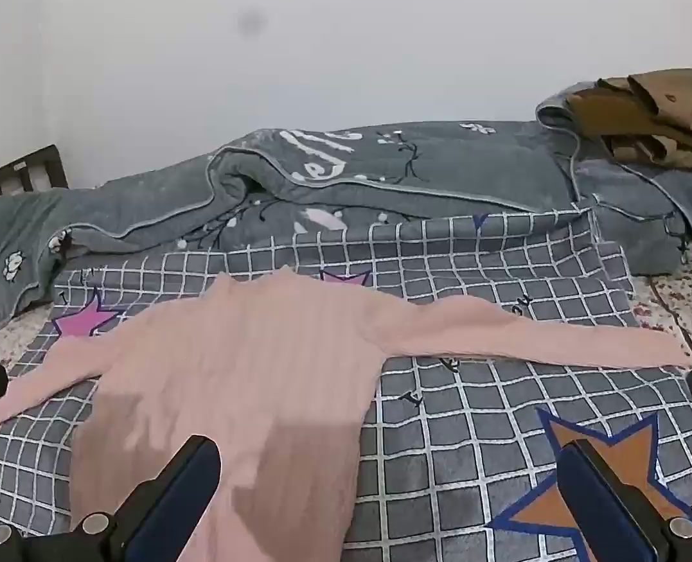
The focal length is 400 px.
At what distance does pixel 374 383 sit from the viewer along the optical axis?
15.44 inches

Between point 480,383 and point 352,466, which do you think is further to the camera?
point 480,383

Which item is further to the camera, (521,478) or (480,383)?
(480,383)

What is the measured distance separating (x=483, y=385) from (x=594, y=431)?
120 mm

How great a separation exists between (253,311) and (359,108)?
2.065 feet

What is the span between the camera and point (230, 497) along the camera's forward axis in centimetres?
28.4

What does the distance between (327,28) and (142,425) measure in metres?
0.93

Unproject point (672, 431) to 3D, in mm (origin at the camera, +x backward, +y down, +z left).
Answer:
(-260, 135, -307)

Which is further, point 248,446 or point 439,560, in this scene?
point 248,446

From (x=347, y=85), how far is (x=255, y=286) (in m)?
0.60

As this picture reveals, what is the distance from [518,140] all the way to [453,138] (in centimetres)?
13.3

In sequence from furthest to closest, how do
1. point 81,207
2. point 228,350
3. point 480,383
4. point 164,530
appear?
point 81,207 → point 228,350 → point 480,383 → point 164,530

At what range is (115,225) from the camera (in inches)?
27.78

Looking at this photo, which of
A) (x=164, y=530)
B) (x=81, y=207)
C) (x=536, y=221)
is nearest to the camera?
(x=164, y=530)

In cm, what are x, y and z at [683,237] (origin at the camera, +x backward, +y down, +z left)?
(-50.1, -9.8, -57.4)

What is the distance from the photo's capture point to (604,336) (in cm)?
40.7

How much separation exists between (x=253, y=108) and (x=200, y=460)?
1035 mm

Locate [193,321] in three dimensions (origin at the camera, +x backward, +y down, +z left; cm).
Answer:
(-54.0, 5.3, 22.1)

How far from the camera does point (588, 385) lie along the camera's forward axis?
1.118 feet

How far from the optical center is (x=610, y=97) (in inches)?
19.63

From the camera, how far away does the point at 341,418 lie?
0.35 metres

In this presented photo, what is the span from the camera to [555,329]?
42.8cm

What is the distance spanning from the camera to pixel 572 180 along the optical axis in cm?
57.3
